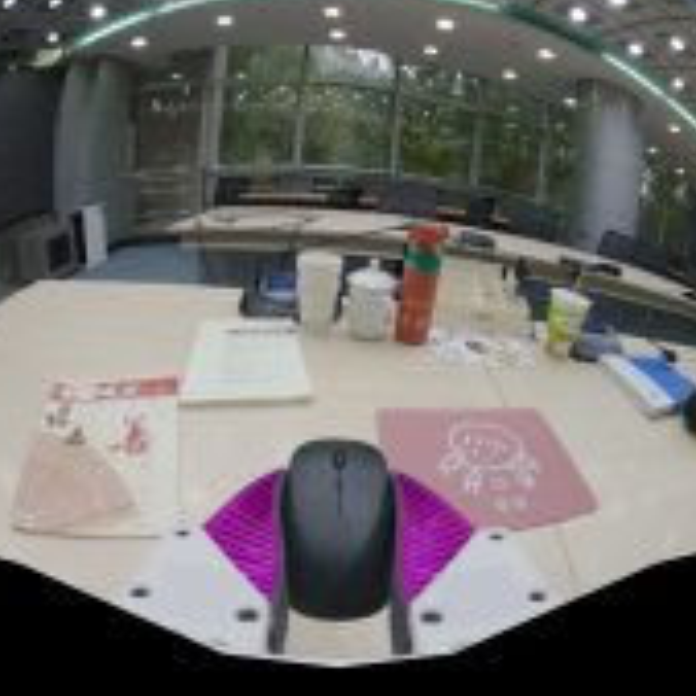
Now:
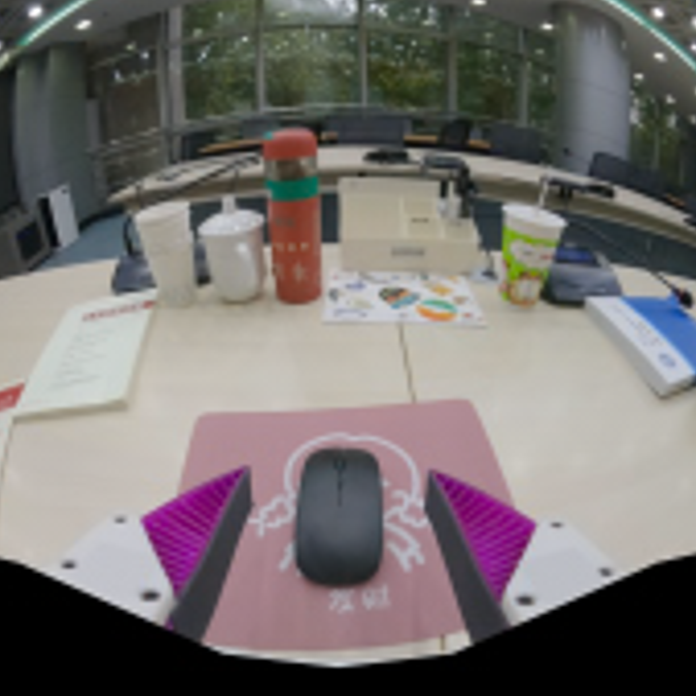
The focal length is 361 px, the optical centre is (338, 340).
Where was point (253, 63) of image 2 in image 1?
[287, 115]
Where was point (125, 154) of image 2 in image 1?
[154, 186]
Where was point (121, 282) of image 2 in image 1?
[250, 308]
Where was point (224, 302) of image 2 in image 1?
[355, 338]
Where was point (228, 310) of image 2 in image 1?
[361, 344]
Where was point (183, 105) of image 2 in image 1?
[217, 146]
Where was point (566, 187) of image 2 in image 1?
[578, 266]
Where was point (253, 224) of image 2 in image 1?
[392, 283]
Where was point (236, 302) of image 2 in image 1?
[367, 339]
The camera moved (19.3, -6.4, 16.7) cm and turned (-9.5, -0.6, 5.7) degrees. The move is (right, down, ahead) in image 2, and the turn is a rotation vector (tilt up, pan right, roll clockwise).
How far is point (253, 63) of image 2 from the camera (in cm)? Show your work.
Match in image 1: (287, 115)
Lens distortion: too large to triangulate
Estimated depth ≈ 369.7 cm
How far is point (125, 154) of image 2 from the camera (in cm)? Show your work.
Match in image 1: (154, 186)
Lens distortion: too large to triangulate
Estimated depth ≈ 411.9 cm
